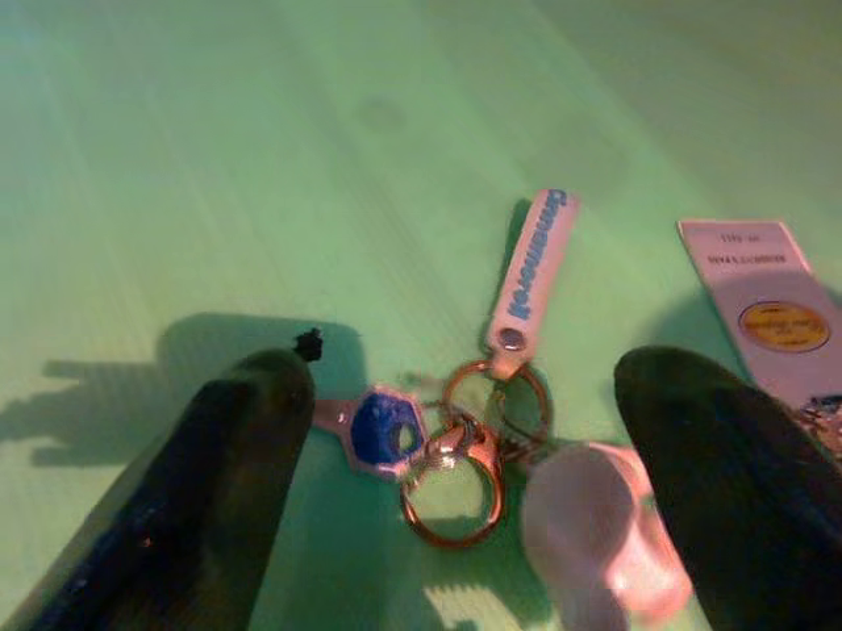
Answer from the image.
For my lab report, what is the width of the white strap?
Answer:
Just about 1.6 centimeters.
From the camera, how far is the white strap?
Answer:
It's about 17.8 centimeters away.
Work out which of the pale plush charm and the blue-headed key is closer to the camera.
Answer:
The pale plush charm is nearer.
